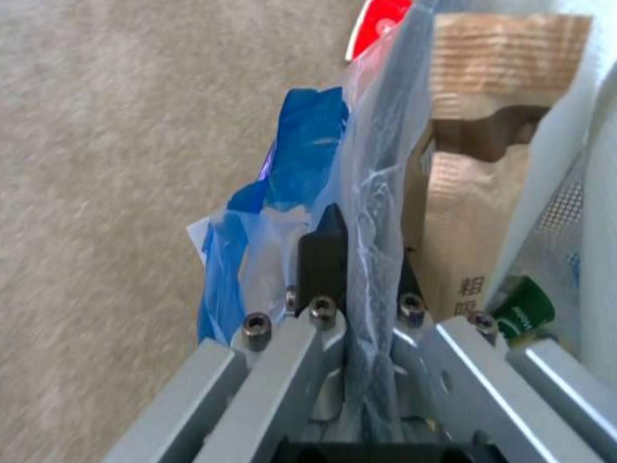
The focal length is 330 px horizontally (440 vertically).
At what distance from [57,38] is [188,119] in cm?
17.3

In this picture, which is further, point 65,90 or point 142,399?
point 65,90

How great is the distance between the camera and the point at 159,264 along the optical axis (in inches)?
14.17

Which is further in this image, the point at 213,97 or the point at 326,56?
the point at 326,56

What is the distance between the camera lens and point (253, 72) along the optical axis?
46.0 cm

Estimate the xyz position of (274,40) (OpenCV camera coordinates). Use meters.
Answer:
(-0.050, -0.212, 0.487)

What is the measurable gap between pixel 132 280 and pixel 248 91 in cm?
23.2

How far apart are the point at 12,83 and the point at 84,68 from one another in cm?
7.1

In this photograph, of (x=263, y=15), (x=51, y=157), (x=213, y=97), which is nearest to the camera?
(x=51, y=157)

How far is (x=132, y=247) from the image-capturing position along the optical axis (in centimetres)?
35.5

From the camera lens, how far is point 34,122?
365mm

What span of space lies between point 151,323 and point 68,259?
0.309 feet

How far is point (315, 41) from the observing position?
508mm

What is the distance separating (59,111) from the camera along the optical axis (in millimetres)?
376

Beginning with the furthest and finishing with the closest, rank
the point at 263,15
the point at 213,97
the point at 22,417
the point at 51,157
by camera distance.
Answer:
the point at 263,15 → the point at 213,97 → the point at 51,157 → the point at 22,417

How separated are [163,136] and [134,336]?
0.177 m

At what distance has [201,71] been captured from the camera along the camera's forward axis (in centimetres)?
43.8

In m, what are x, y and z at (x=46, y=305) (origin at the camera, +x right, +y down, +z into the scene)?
(-0.254, 0.054, 0.318)

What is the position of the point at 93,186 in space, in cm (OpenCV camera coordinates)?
(-23.5, -3.7, 35.9)

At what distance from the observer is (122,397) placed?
318mm

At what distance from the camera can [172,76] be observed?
0.425 m

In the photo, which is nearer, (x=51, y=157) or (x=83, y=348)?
(x=83, y=348)

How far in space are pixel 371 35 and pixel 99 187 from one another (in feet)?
1.338
